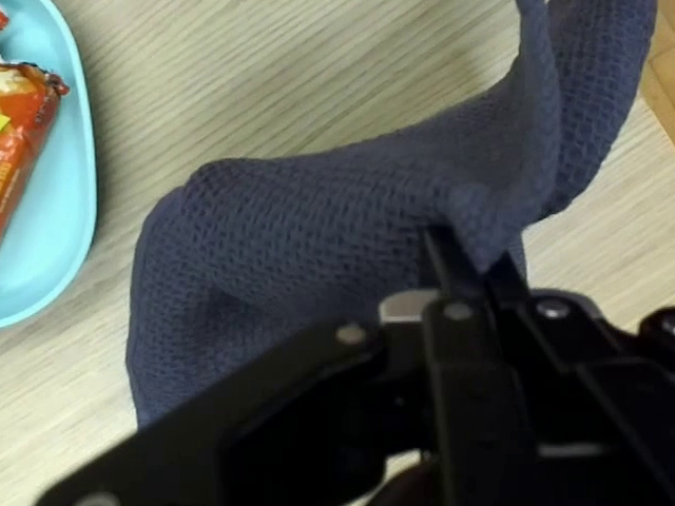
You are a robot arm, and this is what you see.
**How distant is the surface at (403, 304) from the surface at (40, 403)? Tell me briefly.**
About 33.8 cm.

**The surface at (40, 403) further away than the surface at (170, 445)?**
Yes

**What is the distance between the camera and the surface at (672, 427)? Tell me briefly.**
Around 9.1 cm.

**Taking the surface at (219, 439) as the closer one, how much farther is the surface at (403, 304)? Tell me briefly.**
It's 3.7 cm deeper.

